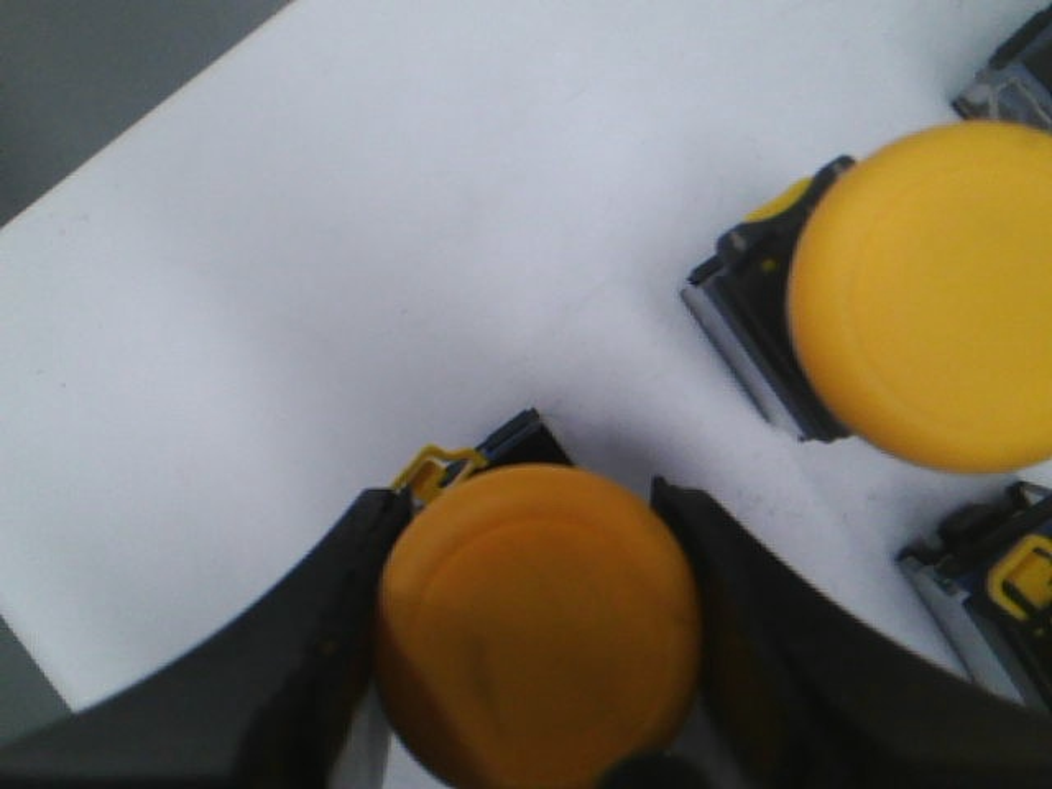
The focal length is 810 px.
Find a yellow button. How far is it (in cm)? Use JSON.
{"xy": [922, 278], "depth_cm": 8.6}
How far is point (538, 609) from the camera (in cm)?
8.8
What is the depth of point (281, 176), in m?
0.166
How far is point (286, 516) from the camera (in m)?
0.166
